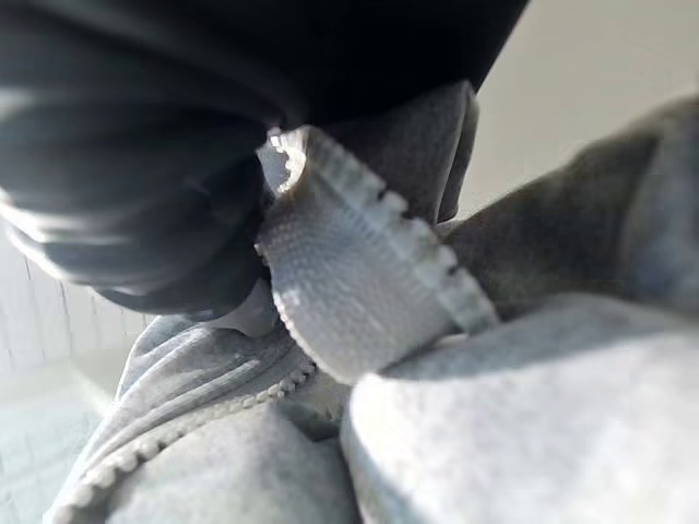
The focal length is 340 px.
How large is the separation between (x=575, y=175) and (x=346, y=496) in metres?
0.095

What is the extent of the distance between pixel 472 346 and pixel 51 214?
92 mm

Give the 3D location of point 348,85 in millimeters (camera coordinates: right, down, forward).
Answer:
(4, -47, 83)

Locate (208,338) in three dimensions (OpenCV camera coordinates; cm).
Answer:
(-4.3, 2.1, 11.8)

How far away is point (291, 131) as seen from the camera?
0.266 ft

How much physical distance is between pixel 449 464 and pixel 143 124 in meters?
0.086

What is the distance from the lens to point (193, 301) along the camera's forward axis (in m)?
0.102

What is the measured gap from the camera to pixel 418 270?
78 millimetres

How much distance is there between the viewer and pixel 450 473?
6.5 centimetres

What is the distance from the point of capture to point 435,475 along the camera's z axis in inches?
2.60

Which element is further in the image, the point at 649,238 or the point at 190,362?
the point at 190,362

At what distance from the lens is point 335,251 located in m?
0.087

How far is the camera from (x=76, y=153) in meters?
0.062

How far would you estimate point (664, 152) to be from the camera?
0.064 meters

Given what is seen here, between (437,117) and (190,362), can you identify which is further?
(190,362)

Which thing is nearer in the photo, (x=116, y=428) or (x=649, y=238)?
(x=649, y=238)

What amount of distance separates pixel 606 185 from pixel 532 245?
0.019 meters

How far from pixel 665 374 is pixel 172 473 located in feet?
0.354

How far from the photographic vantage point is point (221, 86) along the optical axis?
67mm

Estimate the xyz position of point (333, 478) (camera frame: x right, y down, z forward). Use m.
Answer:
(0.000, 0.051, 0.089)

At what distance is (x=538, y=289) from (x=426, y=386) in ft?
0.125
